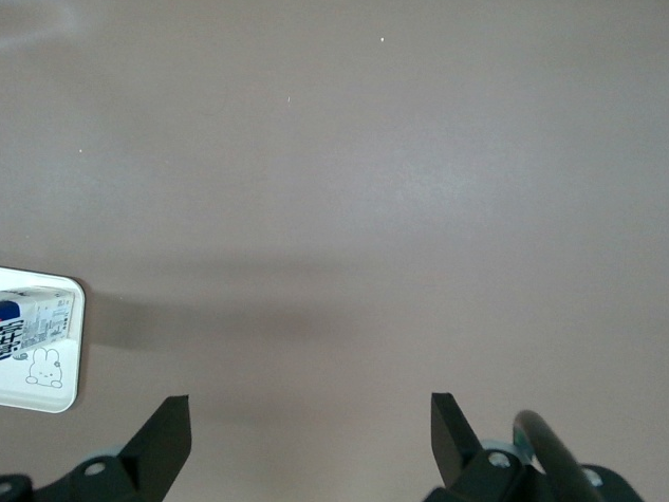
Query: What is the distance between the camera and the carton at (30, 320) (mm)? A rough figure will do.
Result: Around 551 mm.
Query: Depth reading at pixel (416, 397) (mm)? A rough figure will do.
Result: Around 624 mm.
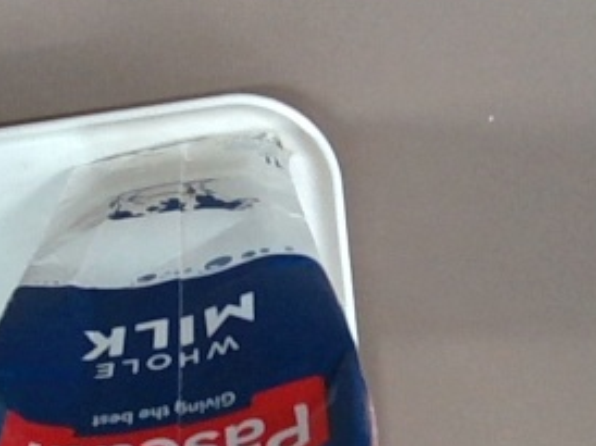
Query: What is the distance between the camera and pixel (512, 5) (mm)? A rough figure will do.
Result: Around 282 mm.
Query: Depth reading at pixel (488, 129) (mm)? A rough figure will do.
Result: Around 295 mm.
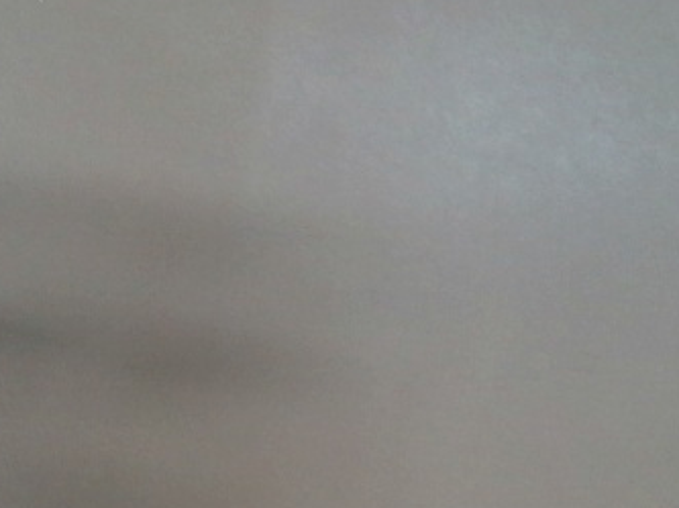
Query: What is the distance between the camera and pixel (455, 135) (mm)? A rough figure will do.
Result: Around 515 mm.
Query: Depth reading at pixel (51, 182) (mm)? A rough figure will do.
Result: Around 519 mm.
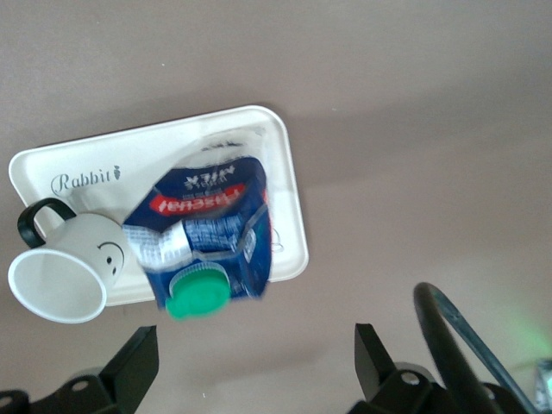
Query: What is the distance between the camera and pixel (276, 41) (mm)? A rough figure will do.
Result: Around 314 mm.
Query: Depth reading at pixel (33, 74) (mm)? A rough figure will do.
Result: Around 323 mm.
